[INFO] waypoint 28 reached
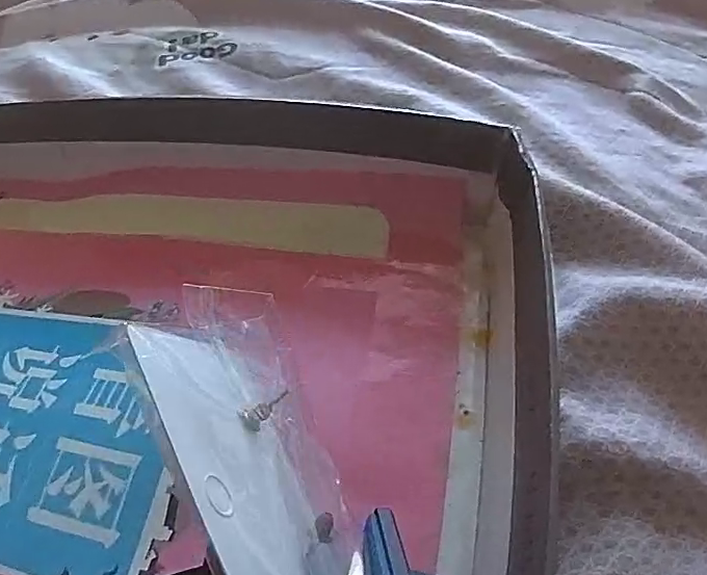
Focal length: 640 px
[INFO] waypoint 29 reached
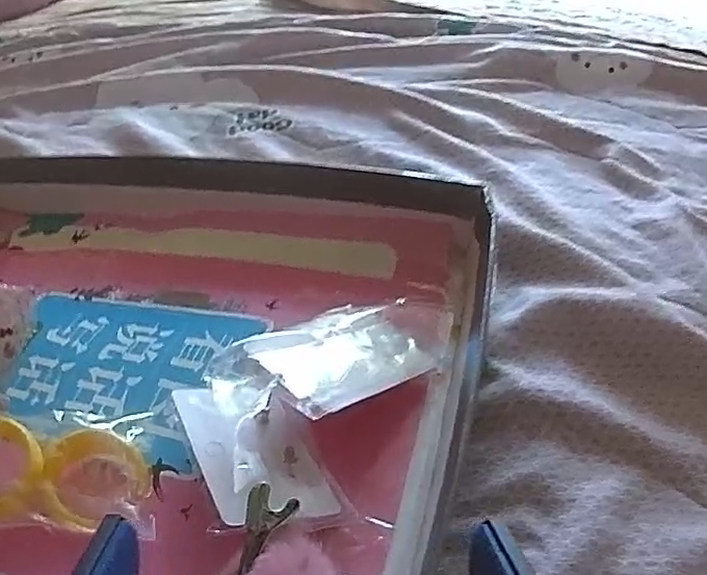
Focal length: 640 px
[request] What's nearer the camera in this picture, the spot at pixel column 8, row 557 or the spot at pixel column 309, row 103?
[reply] spot at pixel column 8, row 557
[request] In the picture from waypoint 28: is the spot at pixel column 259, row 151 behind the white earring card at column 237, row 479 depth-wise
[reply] yes
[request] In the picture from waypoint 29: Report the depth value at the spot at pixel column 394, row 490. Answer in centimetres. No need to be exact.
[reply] 20
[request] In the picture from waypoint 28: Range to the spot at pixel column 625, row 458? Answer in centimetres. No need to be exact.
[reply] 14
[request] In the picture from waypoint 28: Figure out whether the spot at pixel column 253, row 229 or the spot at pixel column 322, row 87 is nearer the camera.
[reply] spot at pixel column 253, row 229
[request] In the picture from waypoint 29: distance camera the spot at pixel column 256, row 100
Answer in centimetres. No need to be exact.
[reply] 47
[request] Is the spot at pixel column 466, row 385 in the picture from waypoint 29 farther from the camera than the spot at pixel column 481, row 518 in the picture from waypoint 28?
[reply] yes
